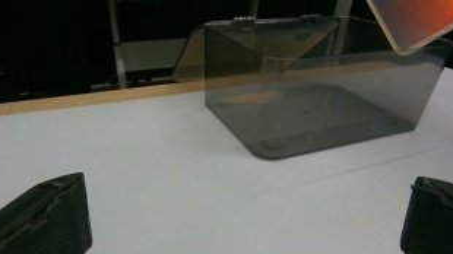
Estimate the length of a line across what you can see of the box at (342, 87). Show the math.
Physical size ~ 25.3 cm
Endpoints: (206, 87), (433, 87)
Apparent size = 433 - 206 = 227 px
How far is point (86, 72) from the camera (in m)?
1.591
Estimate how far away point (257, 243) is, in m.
0.227
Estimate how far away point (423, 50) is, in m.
0.311
